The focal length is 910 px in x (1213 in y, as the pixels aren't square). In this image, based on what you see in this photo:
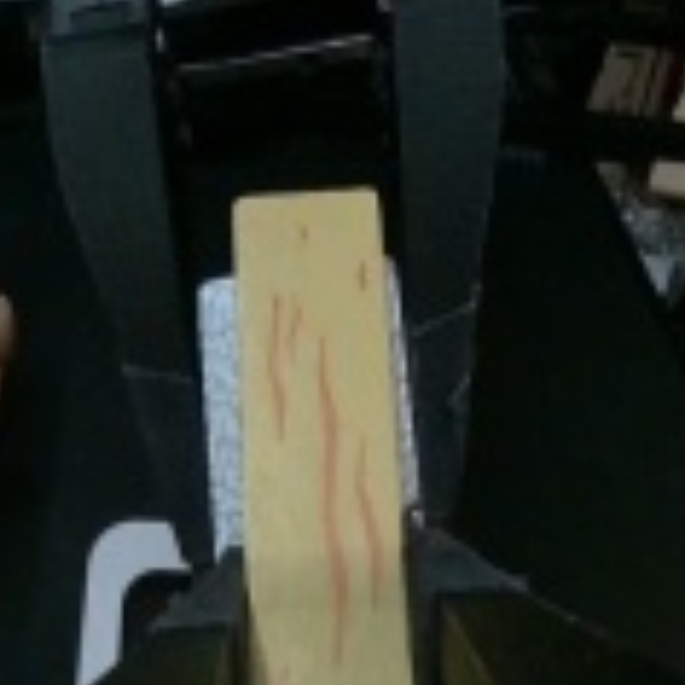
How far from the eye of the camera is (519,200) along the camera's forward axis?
62.1 cm

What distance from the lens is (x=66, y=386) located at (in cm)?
44.0

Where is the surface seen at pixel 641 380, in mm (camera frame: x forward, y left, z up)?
(517, -167, -17)

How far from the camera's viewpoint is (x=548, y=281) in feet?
1.855

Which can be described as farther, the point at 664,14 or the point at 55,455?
the point at 664,14

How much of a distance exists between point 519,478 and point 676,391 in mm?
123

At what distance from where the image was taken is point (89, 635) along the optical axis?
32.3cm

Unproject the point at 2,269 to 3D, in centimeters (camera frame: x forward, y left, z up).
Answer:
(48.9, 18.4, 2.9)

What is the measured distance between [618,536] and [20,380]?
0.962 ft

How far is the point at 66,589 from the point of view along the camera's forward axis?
1.194ft

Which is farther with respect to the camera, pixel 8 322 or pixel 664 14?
pixel 664 14

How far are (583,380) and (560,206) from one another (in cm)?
14.4

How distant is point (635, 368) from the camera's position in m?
0.522

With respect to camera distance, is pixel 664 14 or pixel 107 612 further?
pixel 664 14

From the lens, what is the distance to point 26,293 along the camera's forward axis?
48.0 cm

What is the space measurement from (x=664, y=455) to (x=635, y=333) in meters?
0.081

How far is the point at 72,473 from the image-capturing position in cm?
40.3

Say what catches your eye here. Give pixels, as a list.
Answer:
- yellow-cream egg sushi block (322, 502)
